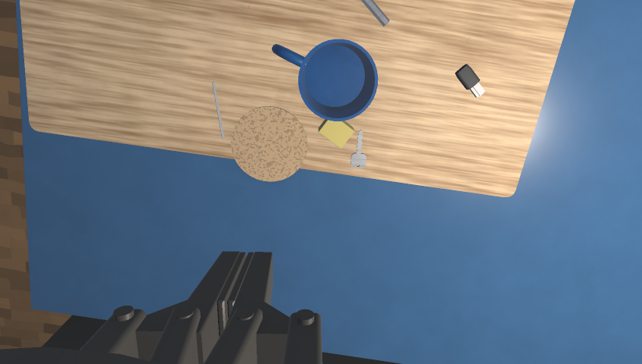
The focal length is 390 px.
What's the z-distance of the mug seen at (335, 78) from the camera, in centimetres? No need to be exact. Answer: About 48 cm from the camera.
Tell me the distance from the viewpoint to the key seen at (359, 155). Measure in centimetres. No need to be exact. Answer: About 51 cm from the camera.
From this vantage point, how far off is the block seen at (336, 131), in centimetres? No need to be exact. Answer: It's 47 cm away.
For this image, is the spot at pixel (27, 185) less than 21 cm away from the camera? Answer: No
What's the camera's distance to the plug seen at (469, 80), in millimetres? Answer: The depth is 471 mm.
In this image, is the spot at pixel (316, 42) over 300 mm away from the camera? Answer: Yes
